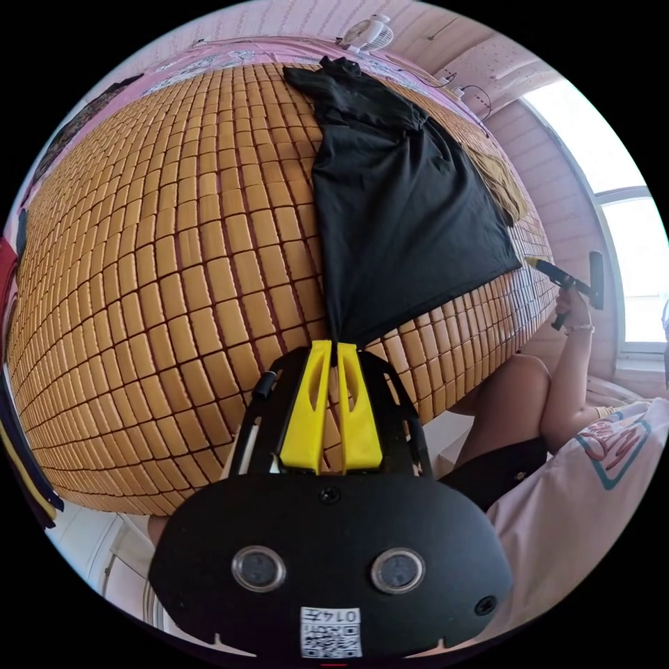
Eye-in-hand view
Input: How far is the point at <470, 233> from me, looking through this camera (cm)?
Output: The camera is 26.4 centimeters from the point at <470, 233>.
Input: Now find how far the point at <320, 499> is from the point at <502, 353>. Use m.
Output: They're about 0.418 meters apart.
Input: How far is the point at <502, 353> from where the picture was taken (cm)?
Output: Close to 30.0 centimeters.
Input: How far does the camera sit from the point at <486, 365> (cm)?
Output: Looks like 27.7 centimeters.
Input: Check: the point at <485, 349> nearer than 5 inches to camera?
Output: No
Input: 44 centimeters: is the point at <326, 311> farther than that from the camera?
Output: No
